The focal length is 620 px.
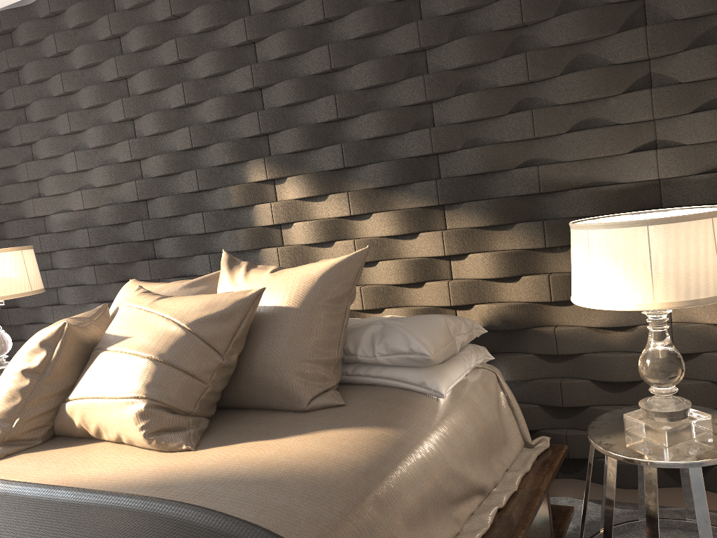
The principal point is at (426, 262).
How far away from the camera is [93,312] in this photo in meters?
2.23

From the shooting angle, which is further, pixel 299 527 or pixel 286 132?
pixel 286 132

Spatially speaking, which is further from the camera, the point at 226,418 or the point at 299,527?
the point at 226,418

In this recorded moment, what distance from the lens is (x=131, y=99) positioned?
2.98m

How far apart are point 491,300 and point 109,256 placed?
6.82 feet

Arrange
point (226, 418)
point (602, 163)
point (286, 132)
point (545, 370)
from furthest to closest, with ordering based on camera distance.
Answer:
point (286, 132) → point (545, 370) → point (602, 163) → point (226, 418)

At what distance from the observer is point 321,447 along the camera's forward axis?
5.27 feet

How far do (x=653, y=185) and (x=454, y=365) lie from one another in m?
0.91

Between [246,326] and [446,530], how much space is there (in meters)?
0.84

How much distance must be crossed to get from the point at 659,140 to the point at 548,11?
1.92 feet

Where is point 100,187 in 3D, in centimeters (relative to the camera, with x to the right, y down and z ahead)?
(-168, -39, 317)

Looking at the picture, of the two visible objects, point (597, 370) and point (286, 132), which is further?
point (286, 132)

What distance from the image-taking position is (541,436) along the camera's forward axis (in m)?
2.36

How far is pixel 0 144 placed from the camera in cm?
347

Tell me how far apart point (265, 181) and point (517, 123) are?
1.18 meters

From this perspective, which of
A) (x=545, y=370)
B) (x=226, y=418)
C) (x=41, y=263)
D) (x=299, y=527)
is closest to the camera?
(x=299, y=527)

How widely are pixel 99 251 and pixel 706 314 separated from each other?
9.64 feet

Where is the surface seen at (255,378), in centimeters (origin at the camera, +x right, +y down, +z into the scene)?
(-53, 36, 192)

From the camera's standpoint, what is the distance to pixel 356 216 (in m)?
2.59

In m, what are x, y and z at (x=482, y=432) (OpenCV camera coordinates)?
(0.18, 0.54, 1.96)

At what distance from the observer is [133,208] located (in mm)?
3100

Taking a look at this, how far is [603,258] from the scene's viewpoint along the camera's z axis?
160cm

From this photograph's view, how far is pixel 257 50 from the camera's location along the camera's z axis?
2.69 metres
